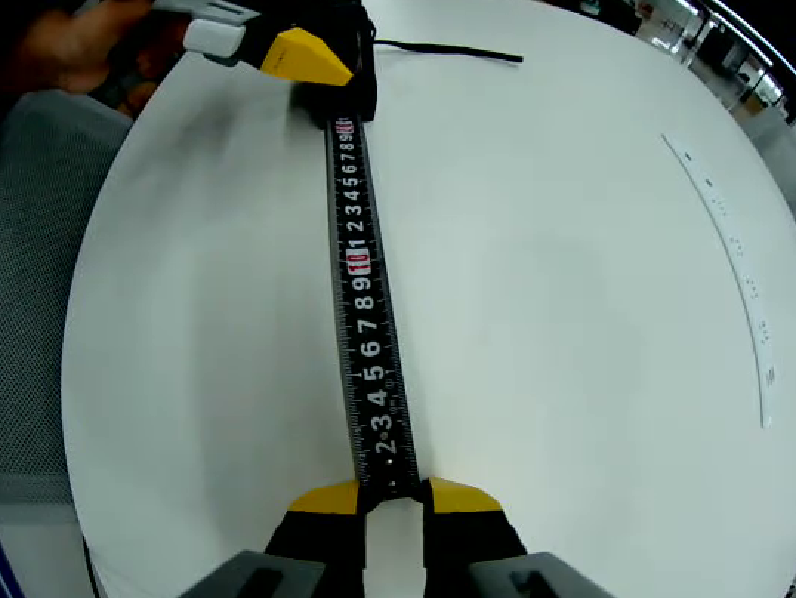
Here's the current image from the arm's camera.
The true width of the tape measure located at [372, 375] is 23 millimetres.
Judging by eye, the tape measure located at [372, 375] is 118 millimetres from the camera.
